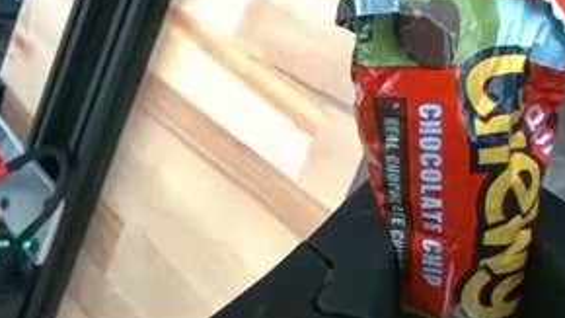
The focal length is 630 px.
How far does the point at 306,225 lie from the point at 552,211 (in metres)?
0.240

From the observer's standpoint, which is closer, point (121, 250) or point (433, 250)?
point (433, 250)

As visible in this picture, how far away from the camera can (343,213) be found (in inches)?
3.31

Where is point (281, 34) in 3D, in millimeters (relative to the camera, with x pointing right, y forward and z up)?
(0, 336, 66)

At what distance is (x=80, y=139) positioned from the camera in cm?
43.9

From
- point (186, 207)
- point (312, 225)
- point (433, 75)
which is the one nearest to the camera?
point (433, 75)

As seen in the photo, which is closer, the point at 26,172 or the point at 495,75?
the point at 495,75

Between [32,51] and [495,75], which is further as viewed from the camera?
[32,51]

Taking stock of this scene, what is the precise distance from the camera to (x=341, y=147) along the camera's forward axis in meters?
0.304

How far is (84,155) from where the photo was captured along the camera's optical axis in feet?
1.430

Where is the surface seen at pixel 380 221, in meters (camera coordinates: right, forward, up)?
(0.013, 0.081, -0.008)

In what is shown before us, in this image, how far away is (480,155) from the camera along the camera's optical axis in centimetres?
6.8

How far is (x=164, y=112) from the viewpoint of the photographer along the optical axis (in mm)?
405

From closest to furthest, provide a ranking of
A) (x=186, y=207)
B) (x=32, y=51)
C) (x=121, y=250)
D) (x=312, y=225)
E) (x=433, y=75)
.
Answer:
(x=433, y=75) < (x=312, y=225) < (x=186, y=207) < (x=121, y=250) < (x=32, y=51)

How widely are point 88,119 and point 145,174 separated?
57 millimetres

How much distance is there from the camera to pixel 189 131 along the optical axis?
386 mm

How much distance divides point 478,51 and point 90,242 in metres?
0.420

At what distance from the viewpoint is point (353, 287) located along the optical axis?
0.215 ft

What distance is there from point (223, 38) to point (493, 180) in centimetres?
31.4

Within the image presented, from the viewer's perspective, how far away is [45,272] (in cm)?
45.5

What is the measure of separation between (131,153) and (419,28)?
378 millimetres

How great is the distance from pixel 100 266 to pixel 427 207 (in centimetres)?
40.0

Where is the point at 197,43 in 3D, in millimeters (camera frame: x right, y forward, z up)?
(-49, 385, 69)
